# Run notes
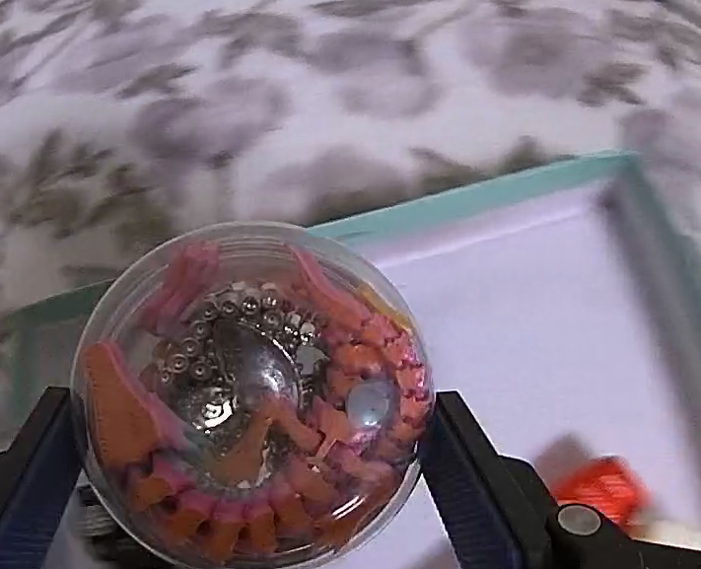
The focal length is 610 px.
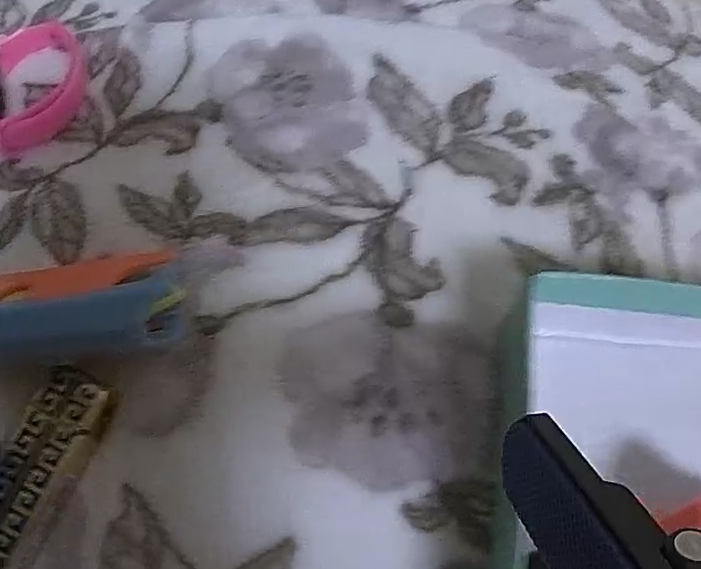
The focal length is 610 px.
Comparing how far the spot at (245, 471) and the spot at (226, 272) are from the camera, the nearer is the spot at (245, 471).
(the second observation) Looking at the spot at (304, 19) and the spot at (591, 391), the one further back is the spot at (304, 19).
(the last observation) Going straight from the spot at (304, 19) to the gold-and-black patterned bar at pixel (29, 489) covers 218 mm.
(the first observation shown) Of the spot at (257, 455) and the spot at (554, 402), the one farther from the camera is the spot at (554, 402).
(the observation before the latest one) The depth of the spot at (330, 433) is 109 mm.
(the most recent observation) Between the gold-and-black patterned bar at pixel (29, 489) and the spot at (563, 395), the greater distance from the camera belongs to the spot at (563, 395).
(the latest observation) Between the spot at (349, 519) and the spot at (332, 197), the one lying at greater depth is the spot at (332, 197).
